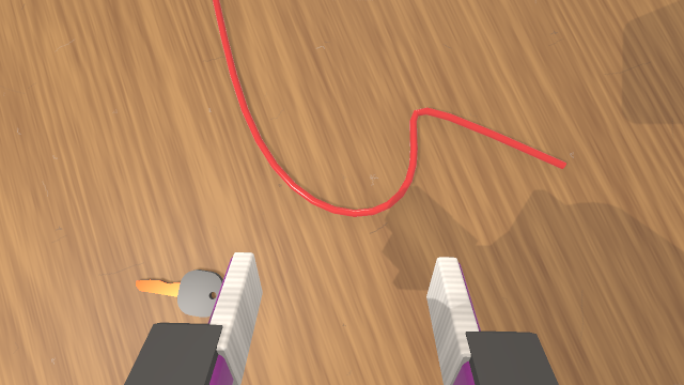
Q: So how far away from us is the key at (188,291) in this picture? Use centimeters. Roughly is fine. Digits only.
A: 19
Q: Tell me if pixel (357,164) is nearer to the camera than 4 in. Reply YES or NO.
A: NO.
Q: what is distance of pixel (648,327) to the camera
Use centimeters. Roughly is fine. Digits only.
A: 18
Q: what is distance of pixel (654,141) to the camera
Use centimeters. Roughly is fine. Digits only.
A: 19
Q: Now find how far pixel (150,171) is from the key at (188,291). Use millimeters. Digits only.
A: 72
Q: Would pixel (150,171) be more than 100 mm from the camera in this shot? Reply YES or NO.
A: YES.
